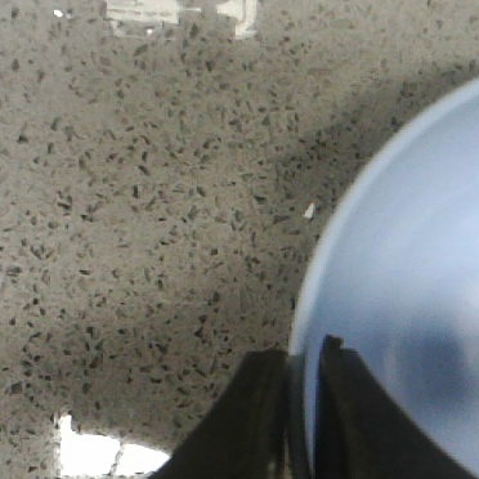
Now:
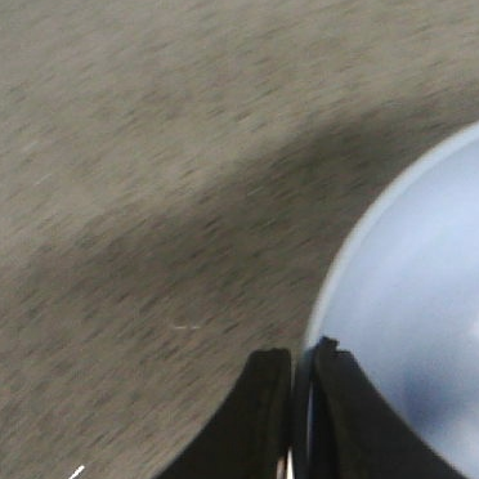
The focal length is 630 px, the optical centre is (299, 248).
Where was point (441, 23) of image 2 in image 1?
out of view
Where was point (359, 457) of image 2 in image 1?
on the gripper
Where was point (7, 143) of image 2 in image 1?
out of view
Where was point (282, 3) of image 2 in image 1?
out of view
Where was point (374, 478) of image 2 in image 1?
on the gripper
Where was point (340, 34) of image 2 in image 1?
out of view
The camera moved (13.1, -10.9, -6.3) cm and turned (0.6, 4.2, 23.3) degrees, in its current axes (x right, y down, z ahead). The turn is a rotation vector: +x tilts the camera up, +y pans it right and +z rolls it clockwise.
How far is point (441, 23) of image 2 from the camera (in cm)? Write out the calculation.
In image 1: out of view, so can't triangulate
Estimated depth ≈ 28.2 cm
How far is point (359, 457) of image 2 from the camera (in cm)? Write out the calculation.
In image 1: it moves with the camera, so can't triangulate
Estimated depth ≈ 8.1 cm
